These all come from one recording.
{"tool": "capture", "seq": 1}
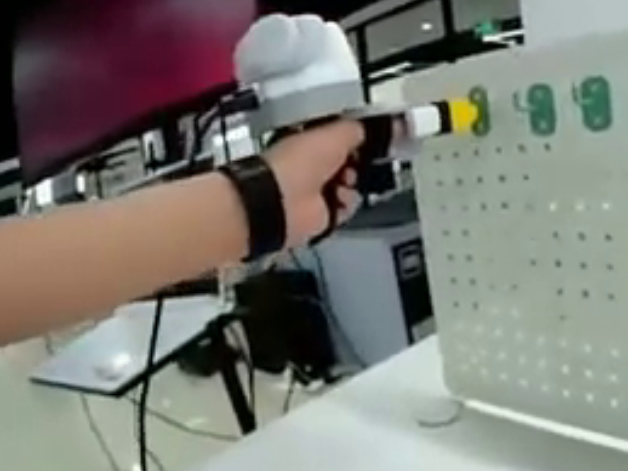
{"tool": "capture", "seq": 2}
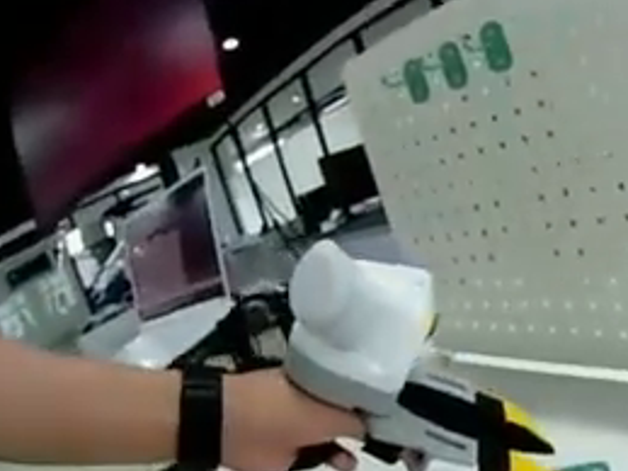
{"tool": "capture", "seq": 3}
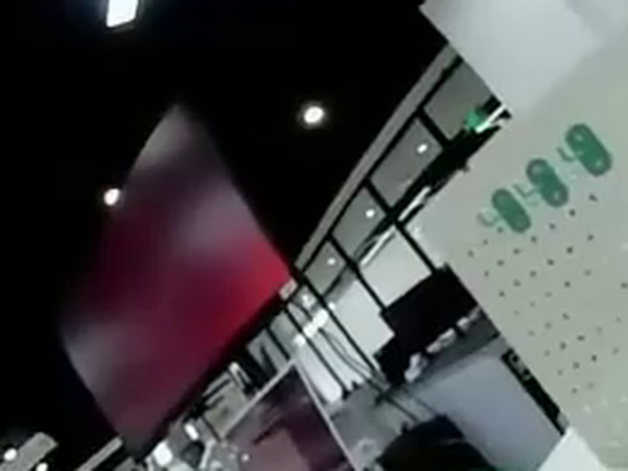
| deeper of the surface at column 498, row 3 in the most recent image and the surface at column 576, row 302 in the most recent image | surface at column 498, row 3 in the most recent image |
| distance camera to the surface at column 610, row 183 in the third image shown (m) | 0.35 |
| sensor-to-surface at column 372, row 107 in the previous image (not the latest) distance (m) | 0.56 |
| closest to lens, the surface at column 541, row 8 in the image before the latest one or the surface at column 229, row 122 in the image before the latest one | surface at column 541, row 8 in the image before the latest one |
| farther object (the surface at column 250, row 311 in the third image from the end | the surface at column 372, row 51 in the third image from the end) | surface at column 372, row 51 in the third image from the end |
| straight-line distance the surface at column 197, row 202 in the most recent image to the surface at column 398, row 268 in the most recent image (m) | 4.47 |
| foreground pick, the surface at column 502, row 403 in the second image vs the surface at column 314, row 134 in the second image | surface at column 502, row 403 in the second image |
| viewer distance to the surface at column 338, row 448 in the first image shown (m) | 0.53 |
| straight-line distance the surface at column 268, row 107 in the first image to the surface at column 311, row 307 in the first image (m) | 2.38 |
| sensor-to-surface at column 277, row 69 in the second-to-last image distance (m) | 5.72 |
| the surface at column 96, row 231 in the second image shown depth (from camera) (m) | 5.75 |
